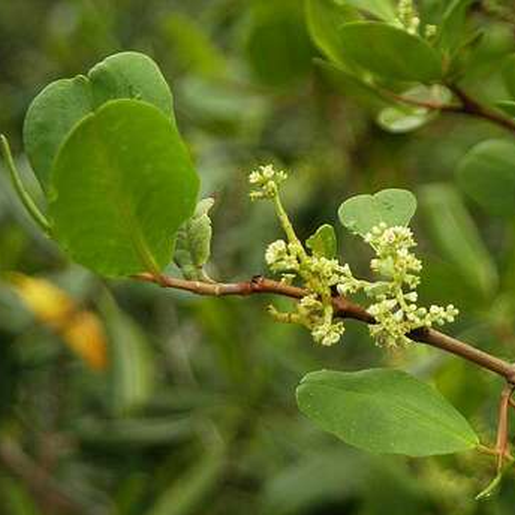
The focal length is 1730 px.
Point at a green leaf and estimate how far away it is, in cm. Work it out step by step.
Position in the image: (384, 412)
Endpoints: (297, 389), (476, 437)
Span in the image = sqrt((476 - 297)**2 + (437 - 389)**2) = 185 px
True span ~ 4.9 cm
Depth = focal length * true span / span in the image = 1730 * 4.9 / 185 = 45.8 cm
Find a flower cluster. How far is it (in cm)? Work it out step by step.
Position in the image: (343, 282)
Endpoints: (252, 198), (442, 324)
Span in the image = sqrt((442 - 252)**2 + (324 - 198)**2) = 228 px
True span ~ 6.0 cm
Depth = focal length * true span / span in the image = 1730 * 6.0 / 228 = 45.5 cm
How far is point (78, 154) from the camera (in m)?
0.434
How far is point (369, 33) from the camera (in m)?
0.525
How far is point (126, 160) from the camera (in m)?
0.442
